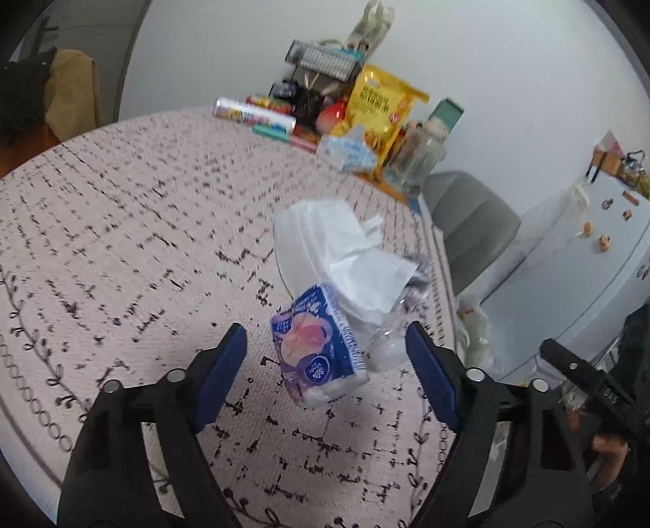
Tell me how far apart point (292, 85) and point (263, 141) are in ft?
1.654

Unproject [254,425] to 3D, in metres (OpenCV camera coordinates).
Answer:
(-0.044, 0.103, 0.126)

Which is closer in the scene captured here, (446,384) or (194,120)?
(446,384)

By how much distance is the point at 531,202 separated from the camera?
33.20 inches

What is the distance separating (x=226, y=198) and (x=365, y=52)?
834mm

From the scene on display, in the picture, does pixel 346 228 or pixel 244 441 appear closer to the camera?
pixel 244 441

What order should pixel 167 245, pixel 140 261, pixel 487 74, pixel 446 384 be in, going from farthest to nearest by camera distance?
1. pixel 487 74
2. pixel 167 245
3. pixel 140 261
4. pixel 446 384

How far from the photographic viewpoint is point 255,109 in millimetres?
492

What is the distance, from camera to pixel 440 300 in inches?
13.10

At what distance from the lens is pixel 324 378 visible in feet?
0.470

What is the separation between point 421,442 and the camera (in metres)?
0.158

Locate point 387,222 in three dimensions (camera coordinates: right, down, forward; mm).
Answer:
(113, -68, 437)

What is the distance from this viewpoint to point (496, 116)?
2.339 feet

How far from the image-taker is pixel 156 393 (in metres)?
0.057

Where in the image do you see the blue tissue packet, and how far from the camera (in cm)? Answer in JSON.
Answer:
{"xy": [319, 358], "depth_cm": 14.8}

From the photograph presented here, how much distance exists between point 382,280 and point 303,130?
651 millimetres

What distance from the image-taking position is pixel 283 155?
455 millimetres

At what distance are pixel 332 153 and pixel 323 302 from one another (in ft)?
1.438
